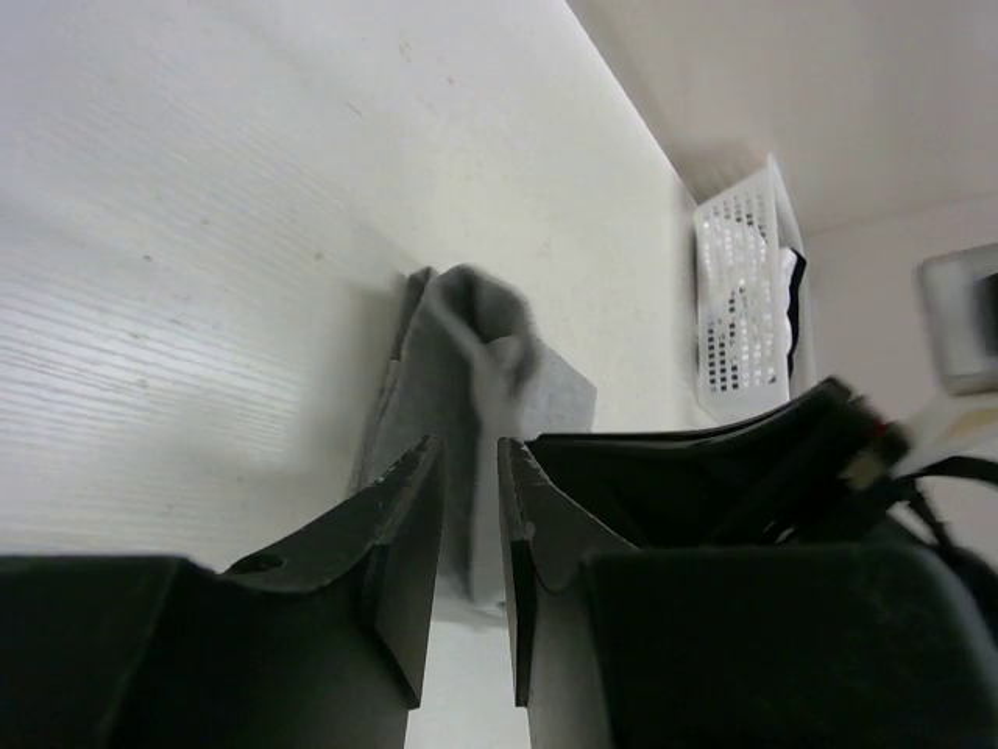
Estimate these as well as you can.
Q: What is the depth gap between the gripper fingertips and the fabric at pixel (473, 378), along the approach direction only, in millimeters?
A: 127
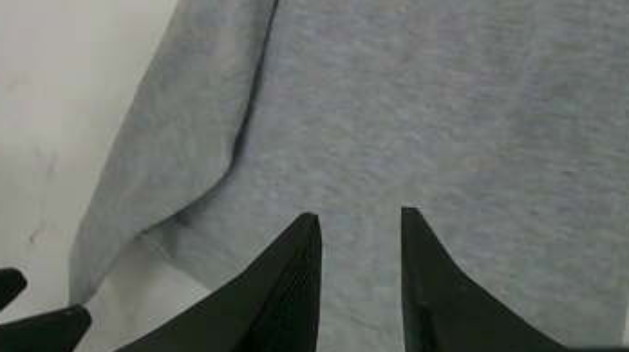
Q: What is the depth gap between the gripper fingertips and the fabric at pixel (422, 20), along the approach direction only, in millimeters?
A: 133
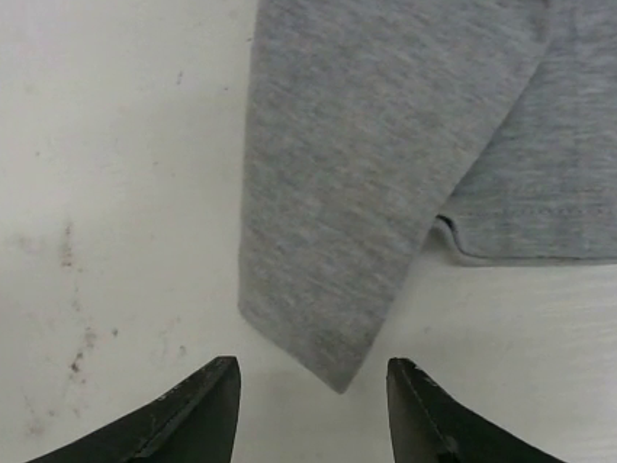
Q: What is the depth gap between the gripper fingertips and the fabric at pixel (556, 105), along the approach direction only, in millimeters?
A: 69
